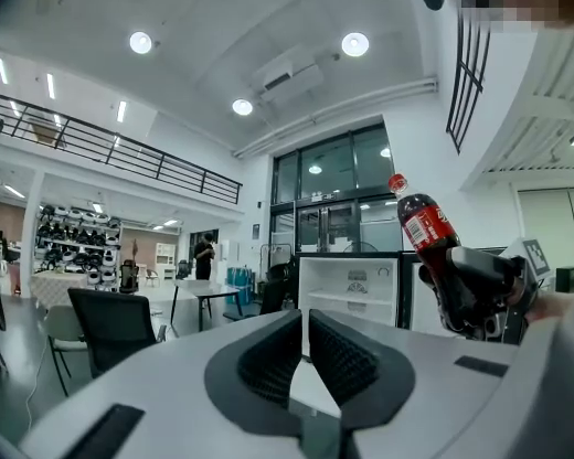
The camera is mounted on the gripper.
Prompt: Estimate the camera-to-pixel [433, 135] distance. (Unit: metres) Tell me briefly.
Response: I'd say 2.5 m.

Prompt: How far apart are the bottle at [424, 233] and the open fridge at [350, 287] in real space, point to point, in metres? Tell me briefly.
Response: Estimated: 0.7 m.

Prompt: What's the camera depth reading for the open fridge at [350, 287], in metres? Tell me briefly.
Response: Around 0.8 m.

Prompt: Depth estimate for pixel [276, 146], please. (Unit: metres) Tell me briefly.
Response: Its depth is about 5.2 m.

